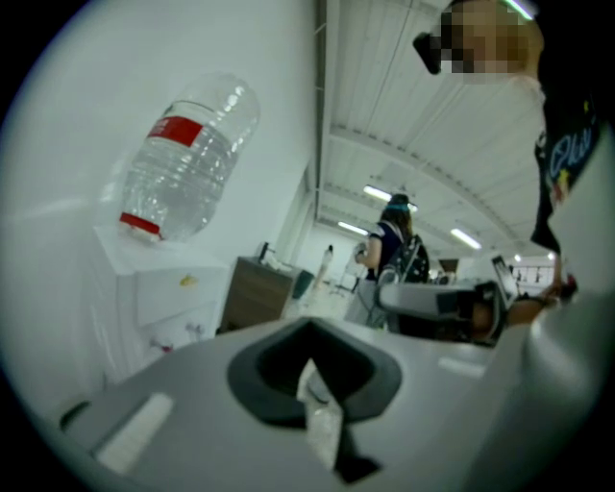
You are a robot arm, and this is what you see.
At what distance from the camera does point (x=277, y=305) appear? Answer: about 106.1cm
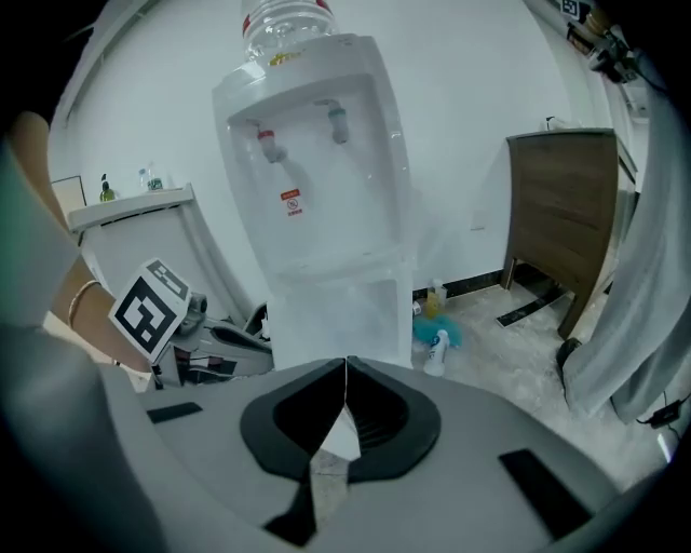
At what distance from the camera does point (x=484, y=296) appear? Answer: about 70.1cm
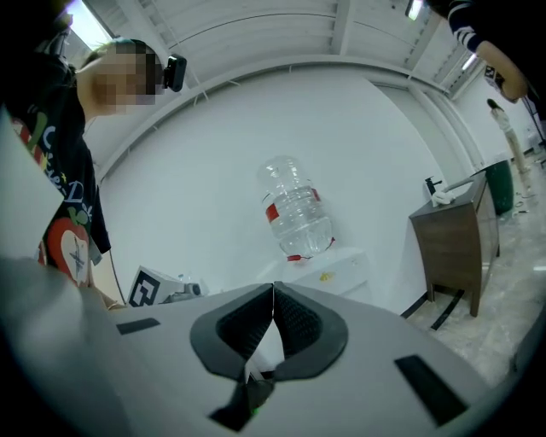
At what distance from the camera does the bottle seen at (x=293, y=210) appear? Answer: about 46.3cm
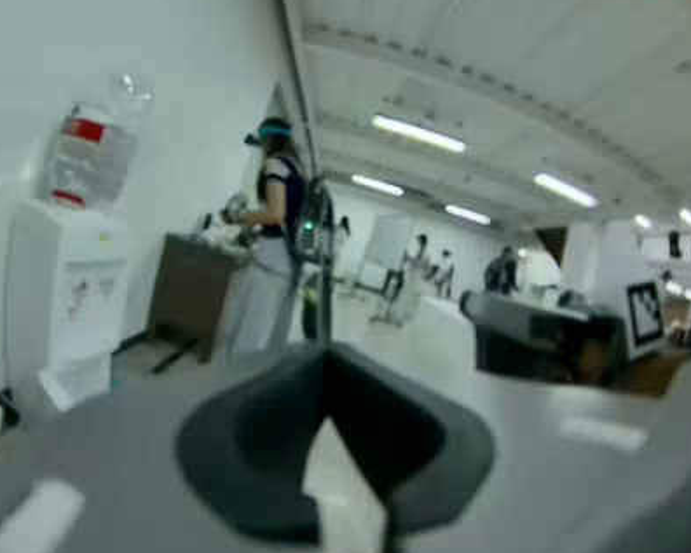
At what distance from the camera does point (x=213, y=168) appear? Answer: about 163.9cm
